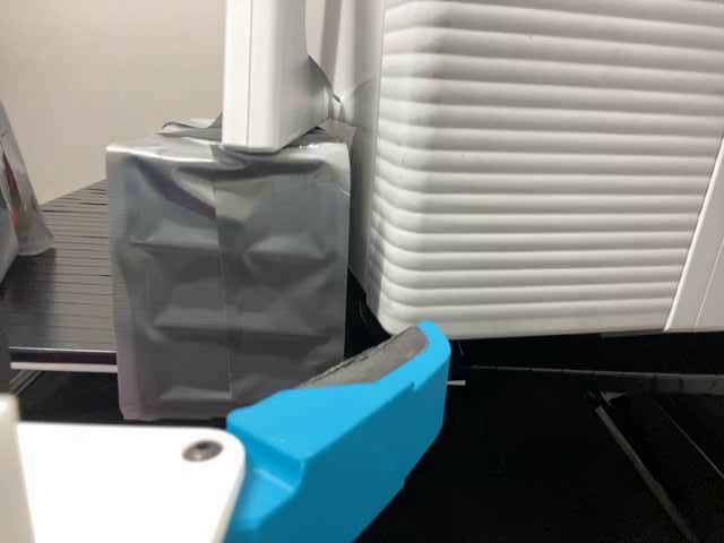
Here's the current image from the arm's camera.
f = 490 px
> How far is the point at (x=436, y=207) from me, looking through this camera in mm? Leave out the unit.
185
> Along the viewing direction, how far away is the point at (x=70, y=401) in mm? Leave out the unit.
261
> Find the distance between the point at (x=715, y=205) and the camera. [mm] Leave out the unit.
205
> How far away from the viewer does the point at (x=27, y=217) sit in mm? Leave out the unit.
351
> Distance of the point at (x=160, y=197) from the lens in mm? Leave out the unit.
186
